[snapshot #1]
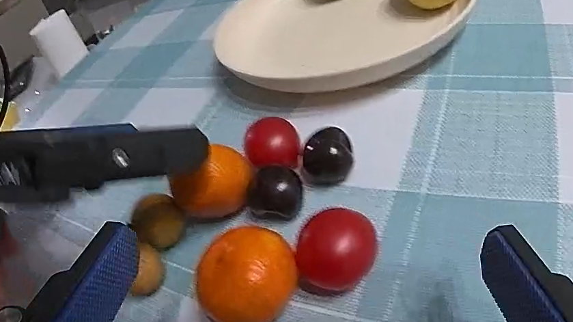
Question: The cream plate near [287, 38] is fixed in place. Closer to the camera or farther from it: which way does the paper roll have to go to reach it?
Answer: closer

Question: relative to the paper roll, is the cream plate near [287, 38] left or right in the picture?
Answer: right

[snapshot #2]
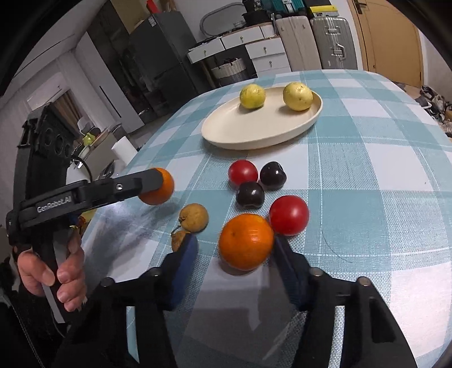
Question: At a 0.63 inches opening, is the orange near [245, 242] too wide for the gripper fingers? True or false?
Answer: true

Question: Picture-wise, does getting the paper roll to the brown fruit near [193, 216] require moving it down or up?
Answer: down

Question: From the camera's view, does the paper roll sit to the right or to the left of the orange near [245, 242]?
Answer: left

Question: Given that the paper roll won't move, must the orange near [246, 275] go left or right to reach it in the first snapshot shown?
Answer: left

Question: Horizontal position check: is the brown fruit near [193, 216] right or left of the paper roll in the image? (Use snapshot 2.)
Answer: right

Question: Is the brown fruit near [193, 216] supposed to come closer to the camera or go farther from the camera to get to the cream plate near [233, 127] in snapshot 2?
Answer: farther

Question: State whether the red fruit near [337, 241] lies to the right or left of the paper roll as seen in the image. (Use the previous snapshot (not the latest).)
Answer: right

